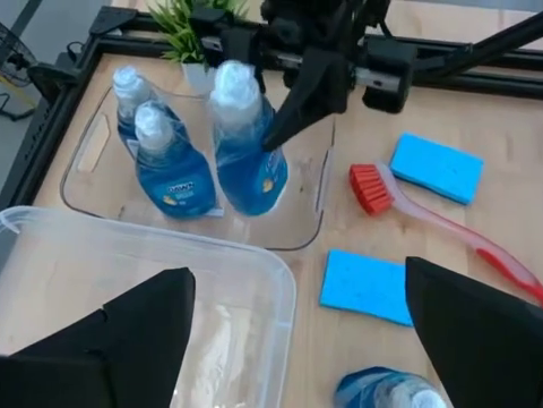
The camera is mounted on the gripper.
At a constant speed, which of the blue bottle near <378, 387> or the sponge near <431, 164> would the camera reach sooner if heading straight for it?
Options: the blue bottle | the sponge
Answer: the blue bottle
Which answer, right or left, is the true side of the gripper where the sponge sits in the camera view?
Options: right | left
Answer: right
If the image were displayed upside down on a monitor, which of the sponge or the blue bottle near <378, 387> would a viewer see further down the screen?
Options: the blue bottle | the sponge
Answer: the sponge
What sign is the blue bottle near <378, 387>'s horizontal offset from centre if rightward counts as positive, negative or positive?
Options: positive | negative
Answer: positive
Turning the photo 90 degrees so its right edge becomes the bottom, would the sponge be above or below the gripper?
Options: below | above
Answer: below
